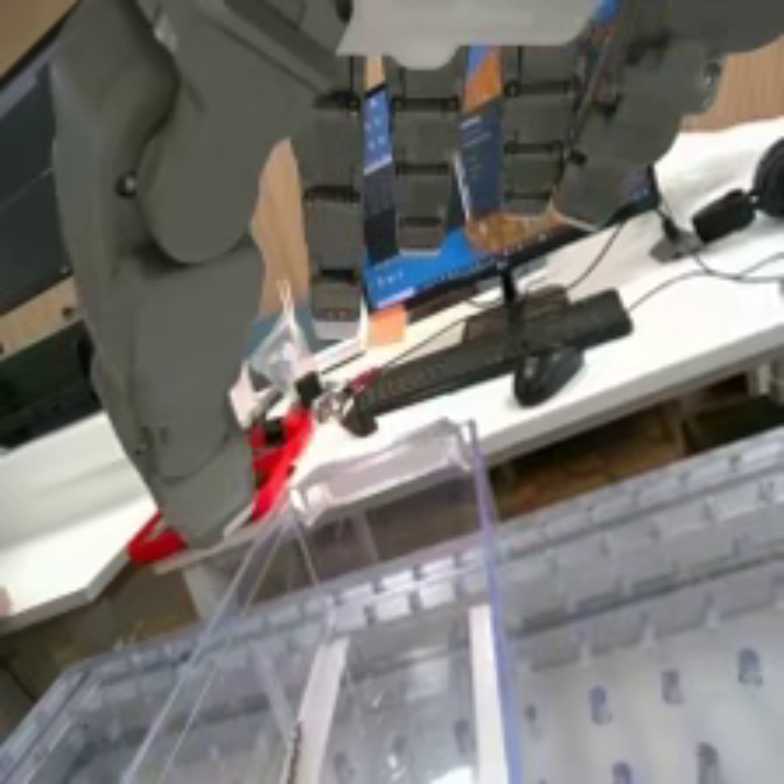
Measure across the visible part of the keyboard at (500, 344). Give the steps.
True span ≈ 43.6 cm
Edges: (355, 400), (617, 300)
Apparent span = √((617 − 355)² + (400 − 300)²) = 280 px
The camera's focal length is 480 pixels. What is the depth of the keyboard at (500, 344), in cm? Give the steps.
Depth = focal length × true span / apparent span = 480 × 43.6 / 280 = 74.7 cm
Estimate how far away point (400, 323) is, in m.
0.923
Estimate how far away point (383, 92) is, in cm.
91.9
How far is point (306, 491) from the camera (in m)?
0.257
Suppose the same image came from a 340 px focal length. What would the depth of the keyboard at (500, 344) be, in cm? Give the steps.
Depth = focal length × true span / apparent span = 340 × 43.6 / 280 = 52.9 cm
